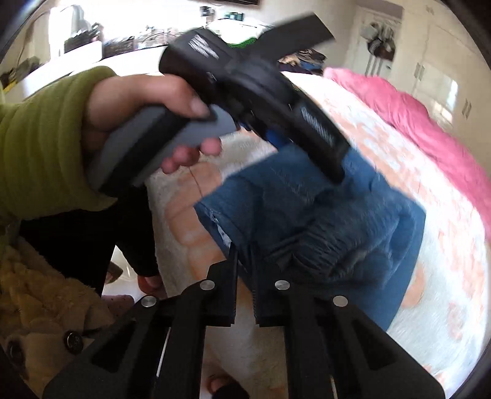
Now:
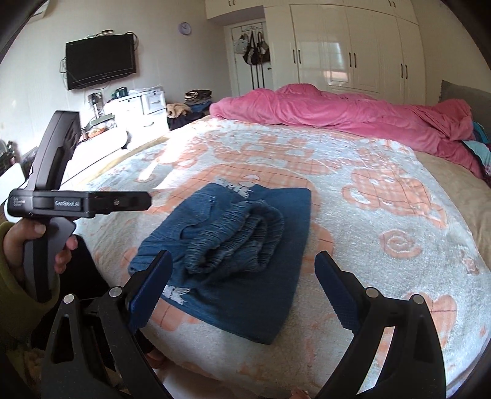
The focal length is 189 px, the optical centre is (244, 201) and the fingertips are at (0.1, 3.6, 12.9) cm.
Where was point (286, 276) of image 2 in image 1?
[391, 304]
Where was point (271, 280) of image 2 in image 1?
[379, 303]
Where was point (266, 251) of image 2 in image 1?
[394, 268]
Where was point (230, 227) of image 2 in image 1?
[386, 225]
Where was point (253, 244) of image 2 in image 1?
[388, 254]
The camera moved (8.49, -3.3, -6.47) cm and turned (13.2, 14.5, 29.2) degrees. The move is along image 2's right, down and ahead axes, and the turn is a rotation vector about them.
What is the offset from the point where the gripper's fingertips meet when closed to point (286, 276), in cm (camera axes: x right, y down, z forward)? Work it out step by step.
Same point in image 1: (391, 304)
Lens distortion: too large to triangulate
Depth ≈ 19.0 cm
Right of the camera ≈ 4.6 cm
Down from the camera ≈ 8.1 cm
Offset = (right, down, depth) − fingertips = (4.6, 8.1, 19.0) − (0.1, 3.6, 12.9) = (4.5, 4.5, 6.1) cm
Between the fingers? no
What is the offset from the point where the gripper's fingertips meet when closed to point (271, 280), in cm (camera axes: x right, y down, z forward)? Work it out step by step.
Same point in image 1: (379, 303)
Lens distortion: too large to triangulate
Depth ≈ 18.8 cm
Right of the camera ≈ 3.0 cm
Down from the camera ≈ 8.5 cm
Offset = (right, down, depth) − fingertips = (3.0, 8.5, 18.8) − (0.1, 3.6, 12.9) = (2.9, 4.9, 5.9) cm
Between the fingers? no
